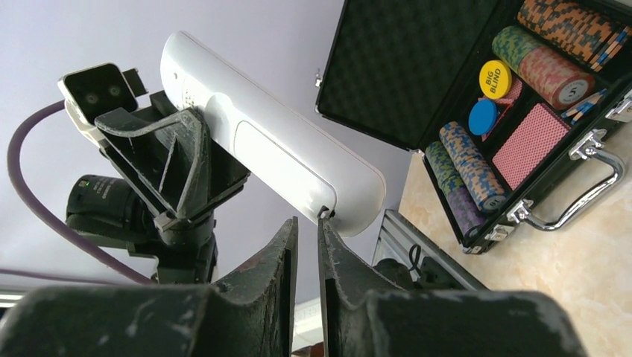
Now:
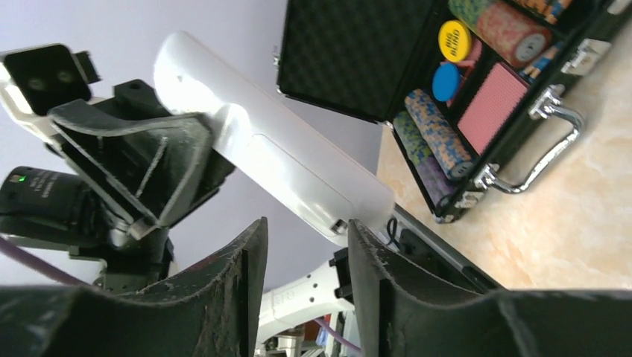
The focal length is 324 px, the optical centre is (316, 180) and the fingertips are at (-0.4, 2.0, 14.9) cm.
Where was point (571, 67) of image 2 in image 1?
[615, 113]
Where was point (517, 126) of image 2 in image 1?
[555, 165]
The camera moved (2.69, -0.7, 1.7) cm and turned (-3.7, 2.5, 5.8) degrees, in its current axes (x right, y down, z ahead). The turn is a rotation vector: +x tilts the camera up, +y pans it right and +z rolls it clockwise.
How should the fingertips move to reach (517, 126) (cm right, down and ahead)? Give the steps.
In image 1: (555, 165)
Lens distortion: small, but there's too little parallax to triangulate reliably
Depth by eye ≈ 30.9 cm
Right of the camera ≈ 19.5 cm
Down from the camera ≈ -5.3 cm
From the fingertips = (right, down, depth) - fingertips = (19.5, -5.3, 30.9) - (-0.4, 2.0, 14.9) = (19.9, -7.3, 16.0) cm
Is that point where the fingertips would close? no
